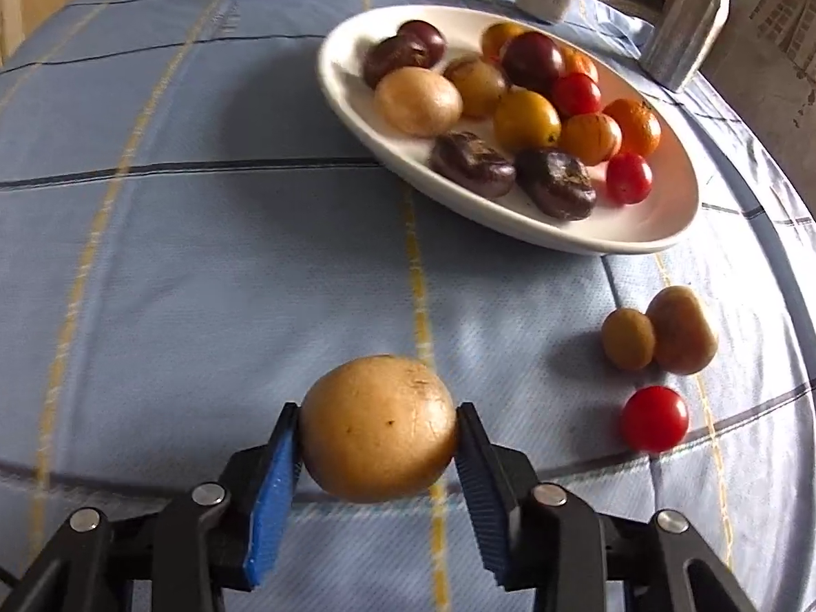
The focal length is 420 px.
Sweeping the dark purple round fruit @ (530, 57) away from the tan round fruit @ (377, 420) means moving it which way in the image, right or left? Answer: right
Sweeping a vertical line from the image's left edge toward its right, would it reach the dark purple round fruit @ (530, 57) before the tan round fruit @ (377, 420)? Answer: no
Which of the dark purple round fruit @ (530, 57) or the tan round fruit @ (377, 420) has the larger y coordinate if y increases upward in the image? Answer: the dark purple round fruit
